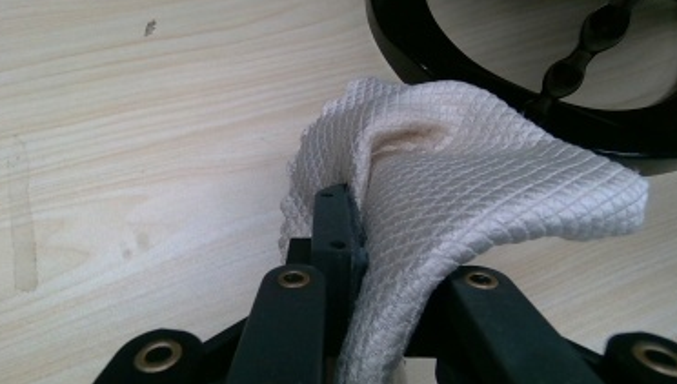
distance from camera to the white cloth @ 452,179? Roughly is fine.
93 millimetres
distance from camera to the spot at 166,99? Roughly is fine.
228 millimetres
distance from camera to the spot at 277,59? Roughly is fine.
250 millimetres
distance from camera to the spot at 42,212? Roughly is fine.
190 millimetres
distance from camera to the spot at 643,148? Roughly is fine.
221 millimetres
